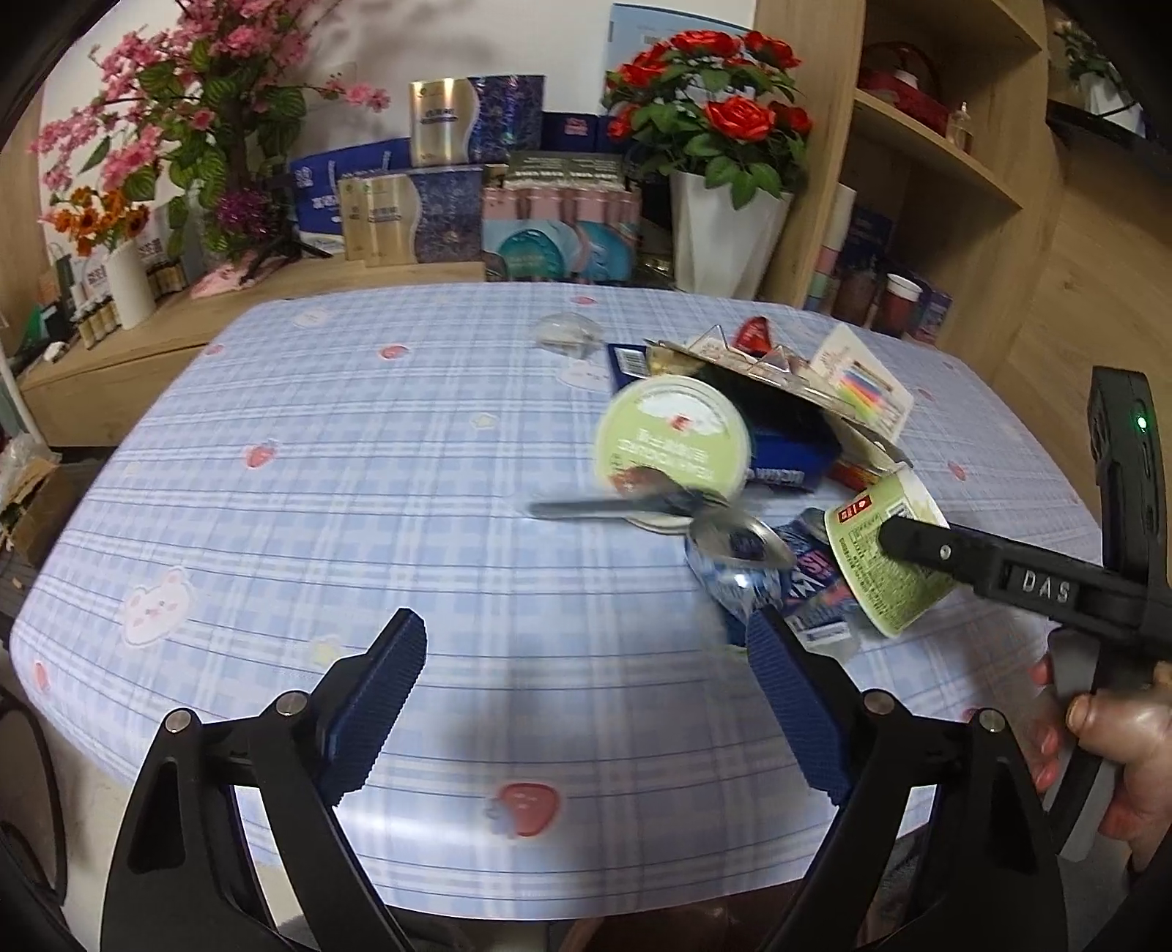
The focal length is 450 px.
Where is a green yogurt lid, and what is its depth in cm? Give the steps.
Location: (681, 428)
Edges: (597, 429), (749, 440)
Span in pixels = sqrt((749 - 597)**2 + (440 - 429)**2) = 152 px
Real span ~ 8.3 cm
Distance from the camera = focal length * real span / span in pixels = 450 * 8.3 / 152 = 24.6 cm
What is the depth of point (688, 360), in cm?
28.1
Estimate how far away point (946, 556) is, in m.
0.14
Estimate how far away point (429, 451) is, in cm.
28.7
